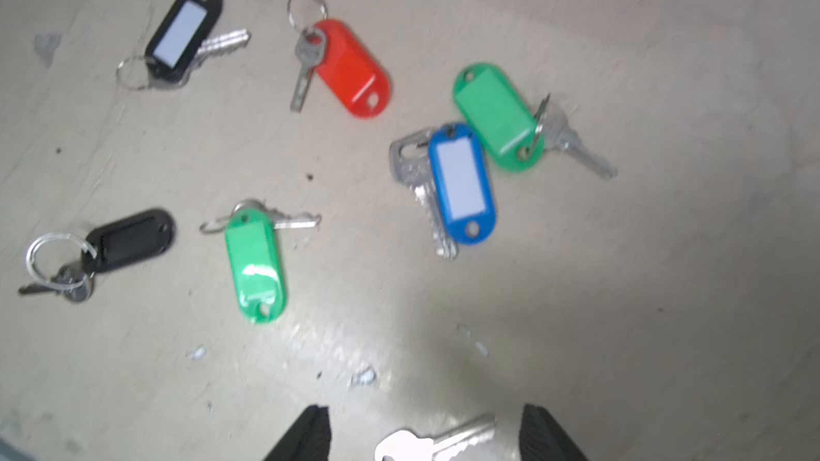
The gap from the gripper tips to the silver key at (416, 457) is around 6.5 centimeters.
